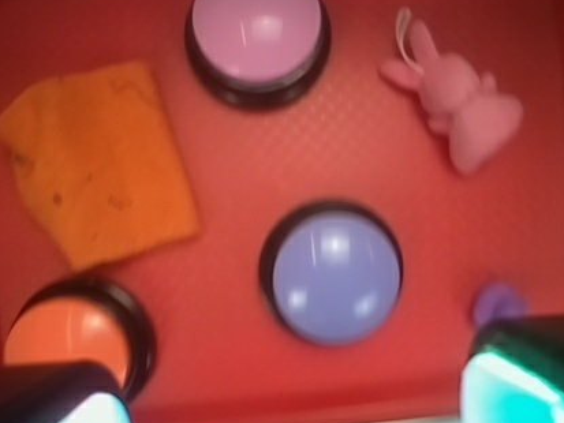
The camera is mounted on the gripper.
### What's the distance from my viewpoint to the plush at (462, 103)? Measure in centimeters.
25.0

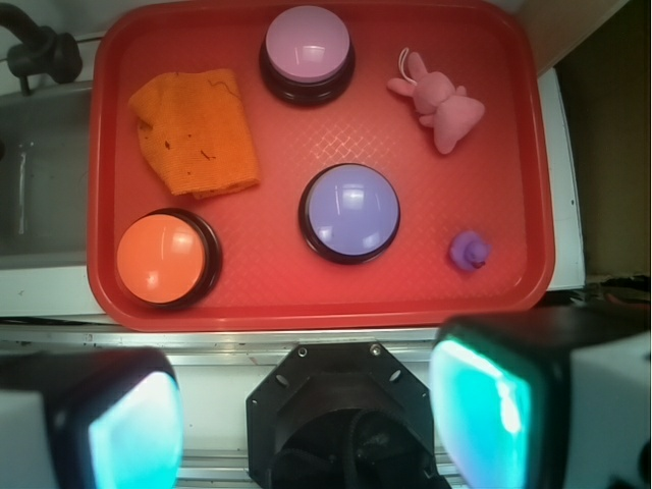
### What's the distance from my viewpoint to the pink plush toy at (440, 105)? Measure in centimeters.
27.4

